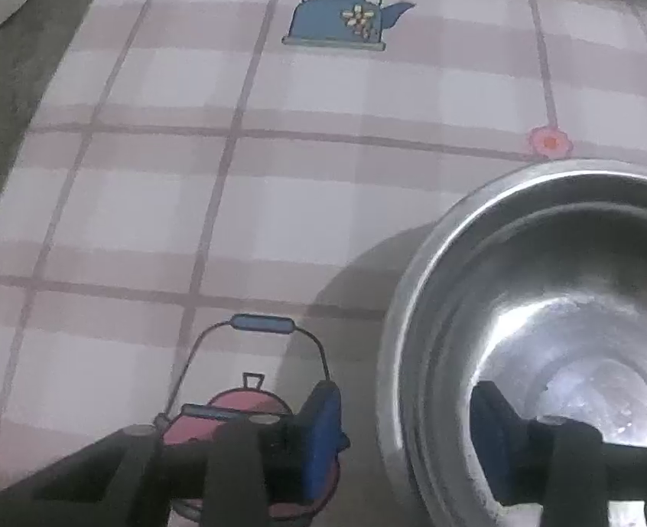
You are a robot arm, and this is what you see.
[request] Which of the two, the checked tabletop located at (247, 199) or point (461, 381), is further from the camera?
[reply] the checked tabletop located at (247, 199)
